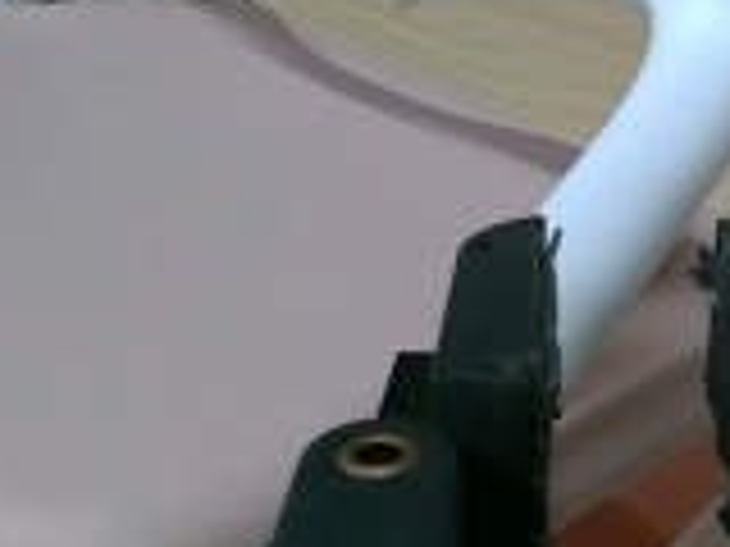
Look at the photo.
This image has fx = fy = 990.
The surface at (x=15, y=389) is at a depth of 12 centimeters.
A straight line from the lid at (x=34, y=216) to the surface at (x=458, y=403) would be 12 centimeters long.
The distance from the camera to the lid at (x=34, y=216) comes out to 18 centimeters.
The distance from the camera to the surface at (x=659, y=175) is 9 centimeters.
